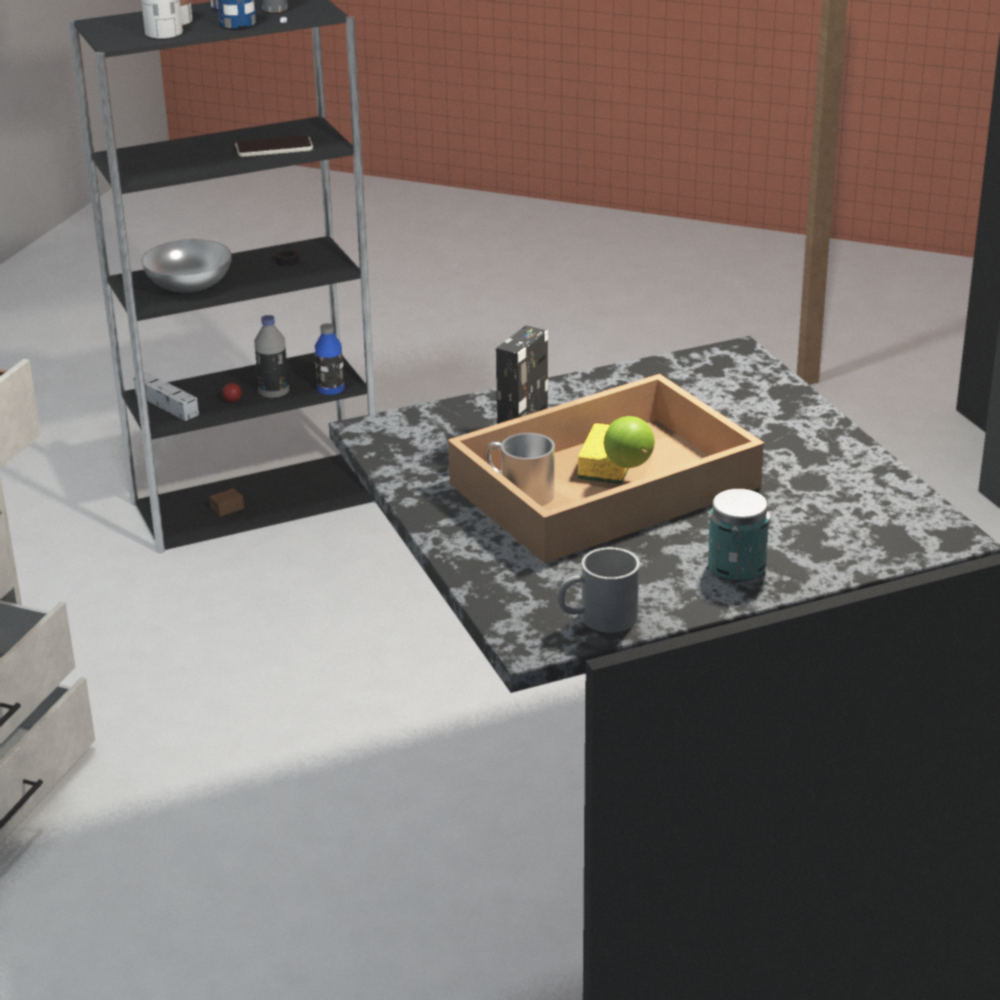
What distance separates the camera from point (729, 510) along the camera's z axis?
2.67m

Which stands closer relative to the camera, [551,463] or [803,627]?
[803,627]

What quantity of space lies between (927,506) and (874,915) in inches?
23.95

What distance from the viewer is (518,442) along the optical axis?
2.90 meters

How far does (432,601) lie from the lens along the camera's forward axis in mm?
4285

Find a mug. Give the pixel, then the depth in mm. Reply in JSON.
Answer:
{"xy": [606, 590], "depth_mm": 2575}

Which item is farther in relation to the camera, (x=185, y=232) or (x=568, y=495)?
(x=185, y=232)

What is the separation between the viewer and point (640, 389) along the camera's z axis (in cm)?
305.2

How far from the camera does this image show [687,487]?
9.320 feet

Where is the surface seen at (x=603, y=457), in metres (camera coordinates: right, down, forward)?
(0.152, -0.063, 2.920)

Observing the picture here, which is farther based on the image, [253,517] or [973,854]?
[253,517]

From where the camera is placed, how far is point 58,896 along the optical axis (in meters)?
3.50

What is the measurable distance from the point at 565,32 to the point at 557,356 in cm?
119.5

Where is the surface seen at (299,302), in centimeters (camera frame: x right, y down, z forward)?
(-56.5, -55.7, 559.3)

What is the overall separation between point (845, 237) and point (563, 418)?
10.247 feet

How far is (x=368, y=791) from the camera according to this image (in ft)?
12.26

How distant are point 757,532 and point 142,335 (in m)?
3.10

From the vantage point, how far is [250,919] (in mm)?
3443
